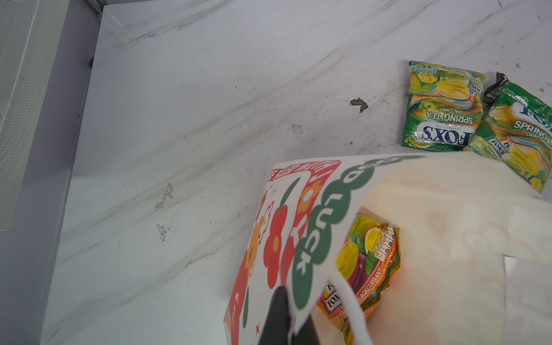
Operator: Measure the straight-line distance from pixel (128, 218) to pixel (120, 84).
A) 0.251 m
B) 0.114 m
C) 0.024 m
D) 0.052 m
Robot: A) 0.251 m
Operator: Estimate the extra distance from the camera to pixel (250, 36) compared with pixel (128, 218).
A) 0.063 m
B) 0.117 m
Robot: A) 0.063 m
Operator: Compute the depth of pixel (146, 113) in camera coordinates.
A) 0.816 m
B) 0.251 m
C) 1.472 m
D) 0.453 m
Robot: D) 0.453 m
Operator: pixel (426, 63) further from lens than pixel (313, 0)
A) No
B) Yes
Robot: A) No
Operator: In this picture, how far from the camera is pixel (120, 84)?
A) 0.765 m
B) 0.475 m
Robot: B) 0.475 m
Operator: How much distance separates the camera from pixel (220, 84)?
A) 0.942 m
B) 0.450 m
Robot: B) 0.450 m
